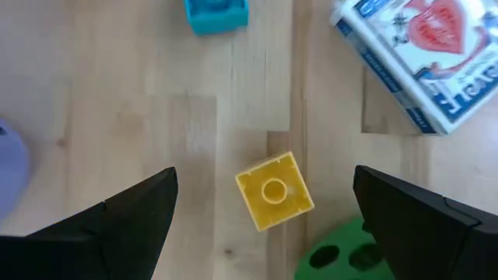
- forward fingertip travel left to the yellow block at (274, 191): 0.032 m
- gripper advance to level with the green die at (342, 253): 0.023 m
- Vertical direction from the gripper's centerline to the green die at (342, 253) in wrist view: down
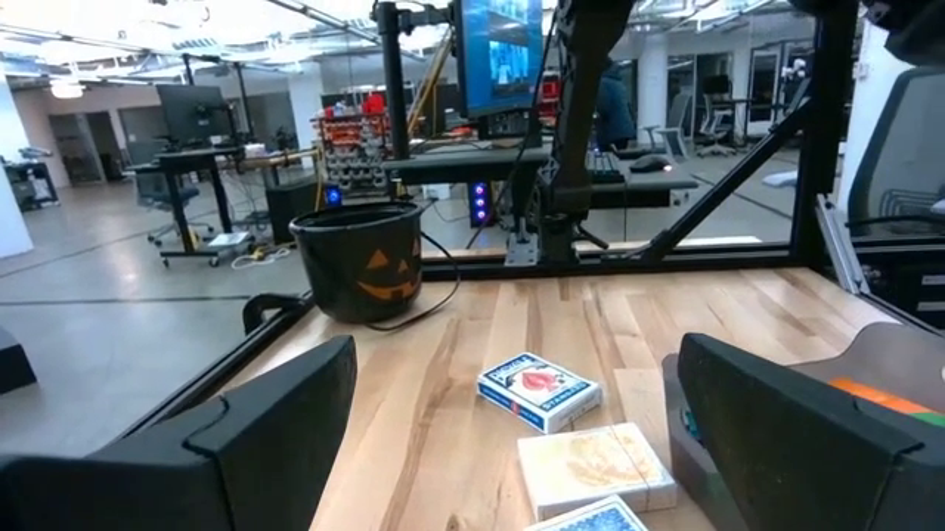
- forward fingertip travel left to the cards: 0.256 m
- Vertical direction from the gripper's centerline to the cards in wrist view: down
